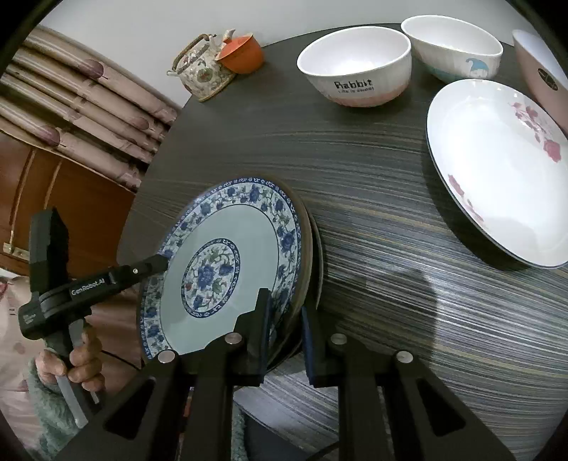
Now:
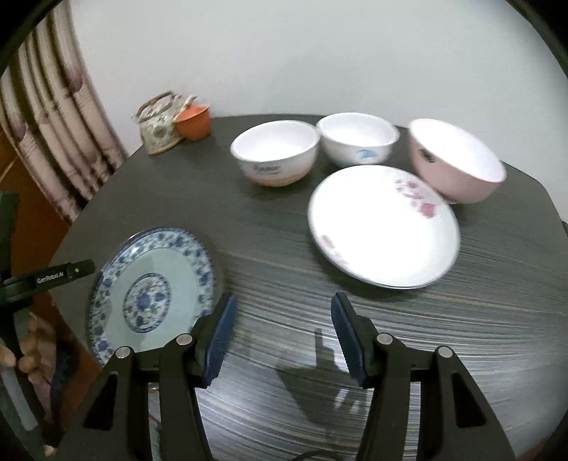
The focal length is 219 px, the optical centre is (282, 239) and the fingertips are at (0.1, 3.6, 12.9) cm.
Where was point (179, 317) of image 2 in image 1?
[246, 297]
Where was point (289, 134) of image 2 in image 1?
[368, 41]
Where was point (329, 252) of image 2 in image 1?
[462, 201]
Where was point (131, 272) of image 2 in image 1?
[194, 240]
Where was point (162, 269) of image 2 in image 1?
[231, 232]
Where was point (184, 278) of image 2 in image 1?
[258, 242]
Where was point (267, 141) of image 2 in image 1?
[343, 52]
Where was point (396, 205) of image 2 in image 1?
[520, 138]
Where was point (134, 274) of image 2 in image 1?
[197, 241]
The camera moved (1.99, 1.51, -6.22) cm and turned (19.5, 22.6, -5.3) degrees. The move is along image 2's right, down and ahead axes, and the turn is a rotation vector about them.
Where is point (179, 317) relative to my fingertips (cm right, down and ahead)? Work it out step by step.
Same point in image 1: (246, 297)
Lens distortion: too large to triangulate
Depth ≈ 19.0 cm
Right of the camera ≈ -10.3 cm
Down from the camera ≈ 7.7 cm
Offset = (right, down, depth) − fingertips = (-10.3, 7.7, 19.0) − (0.1, 3.6, 12.9) = (-10.4, 4.1, 6.1) cm
Would closing now pinch that exact spot? no
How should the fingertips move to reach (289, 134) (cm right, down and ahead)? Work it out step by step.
Same point in image 1: (368, 41)
Lens distortion: too large to triangulate
Depth ≈ 29.5 cm
Right of the camera ≈ 1.0 cm
Down from the camera ≈ -15.4 cm
Offset = (right, down, depth) − fingertips = (1.0, -15.4, 29.5) − (0.1, 3.6, 12.9) = (0.9, -19.0, 16.6) cm
Would closing now pinch that exact spot? no
